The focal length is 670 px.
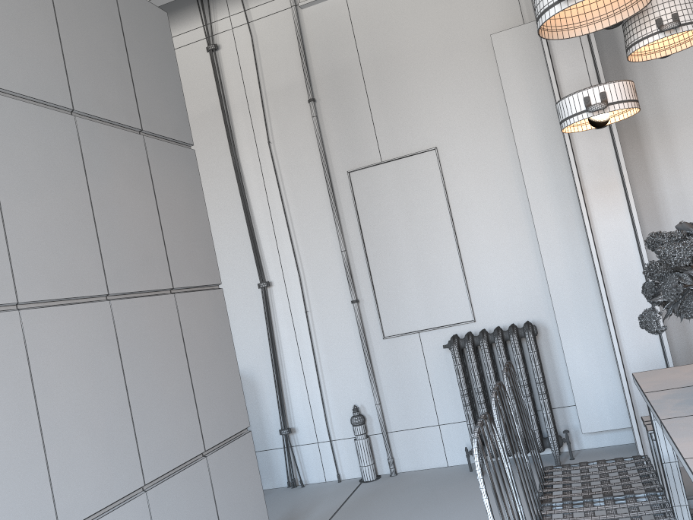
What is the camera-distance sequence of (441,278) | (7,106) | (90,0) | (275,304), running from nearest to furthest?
(7,106)
(90,0)
(441,278)
(275,304)

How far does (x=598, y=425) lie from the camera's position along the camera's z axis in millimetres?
4585

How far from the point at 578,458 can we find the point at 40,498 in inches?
139

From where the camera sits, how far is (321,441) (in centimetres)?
537

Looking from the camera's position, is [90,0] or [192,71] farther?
[192,71]

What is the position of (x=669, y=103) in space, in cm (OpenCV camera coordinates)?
(212, -103, 443)

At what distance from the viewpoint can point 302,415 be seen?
541 cm

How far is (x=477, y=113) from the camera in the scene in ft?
16.3

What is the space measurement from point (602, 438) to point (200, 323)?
297 centimetres

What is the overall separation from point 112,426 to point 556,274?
3126mm

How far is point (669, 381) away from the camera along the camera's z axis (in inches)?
108

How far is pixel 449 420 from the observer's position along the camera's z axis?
5.06 metres

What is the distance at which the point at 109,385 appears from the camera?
2762 mm

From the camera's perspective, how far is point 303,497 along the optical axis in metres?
5.05

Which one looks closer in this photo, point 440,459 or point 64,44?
point 64,44

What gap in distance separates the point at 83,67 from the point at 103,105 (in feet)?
0.61

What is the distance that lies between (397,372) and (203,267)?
2.06 m

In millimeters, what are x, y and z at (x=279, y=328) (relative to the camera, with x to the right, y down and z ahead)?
(-546, 551, 5465)

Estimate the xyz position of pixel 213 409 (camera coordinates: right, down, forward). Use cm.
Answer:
(-68, 77, 348)

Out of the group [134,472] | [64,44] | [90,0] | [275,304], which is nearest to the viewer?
[134,472]

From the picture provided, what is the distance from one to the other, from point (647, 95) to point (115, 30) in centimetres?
334

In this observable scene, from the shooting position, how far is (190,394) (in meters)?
3.30

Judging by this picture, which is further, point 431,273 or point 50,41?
point 431,273
